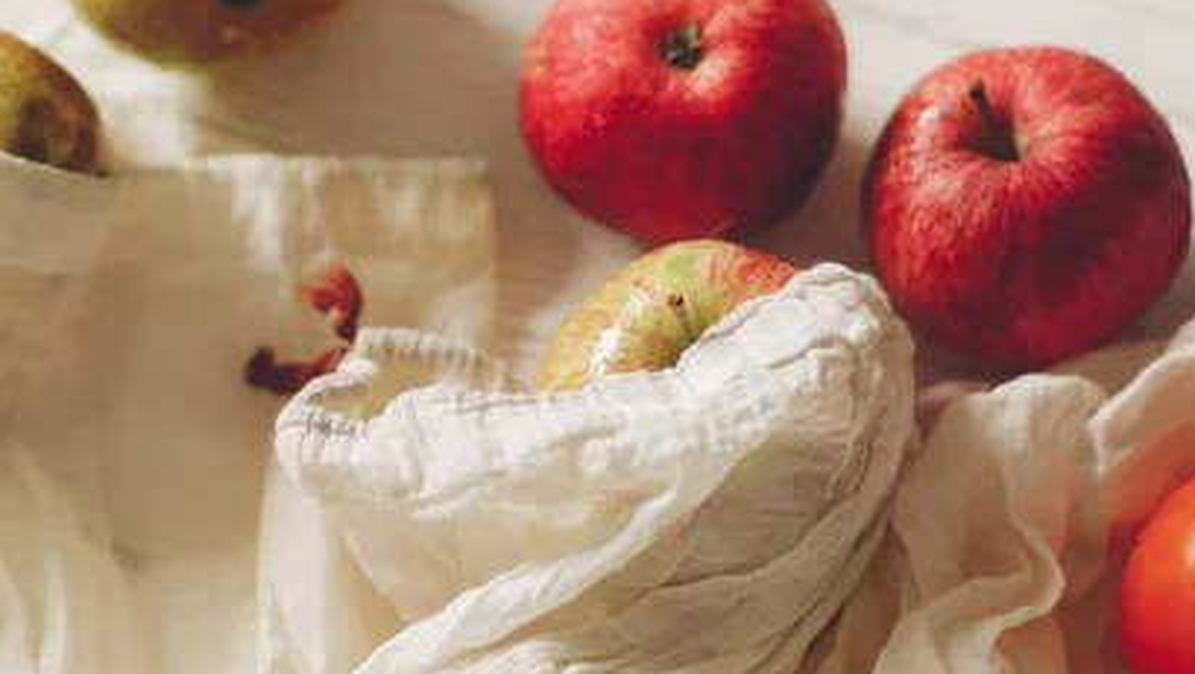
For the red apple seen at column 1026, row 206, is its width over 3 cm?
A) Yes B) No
A) Yes

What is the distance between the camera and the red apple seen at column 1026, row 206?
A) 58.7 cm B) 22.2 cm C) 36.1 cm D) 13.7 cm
A) 58.7 cm

